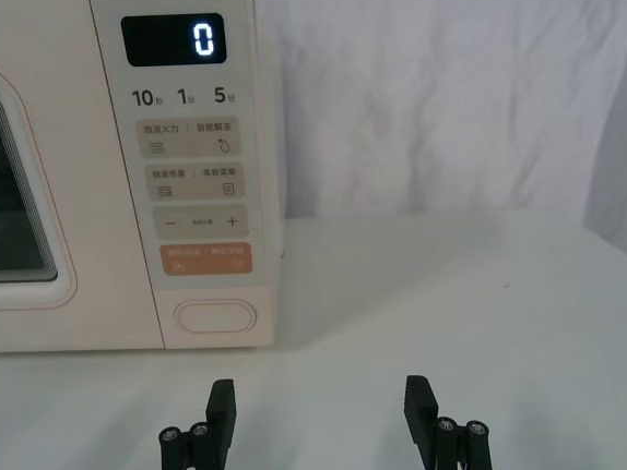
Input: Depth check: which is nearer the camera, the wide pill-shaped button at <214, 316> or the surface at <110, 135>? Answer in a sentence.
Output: Looking at the wide pill-shaped button at <214, 316> and the surface at <110, 135>, what sits nearer the lens is the surface at <110, 135>.
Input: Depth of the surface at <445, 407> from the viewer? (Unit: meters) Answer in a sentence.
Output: From where the picture was taken, the surface at <445, 407> is about 0.28 meters away.
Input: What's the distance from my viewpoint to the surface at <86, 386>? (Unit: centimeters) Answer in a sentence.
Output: The range from the camera to the surface at <86, 386> is 29 centimeters.
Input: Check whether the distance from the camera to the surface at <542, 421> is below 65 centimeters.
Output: yep
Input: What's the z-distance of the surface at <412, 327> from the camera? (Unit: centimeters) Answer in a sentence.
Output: The surface at <412, 327> appears at a camera distance of 35 centimeters.
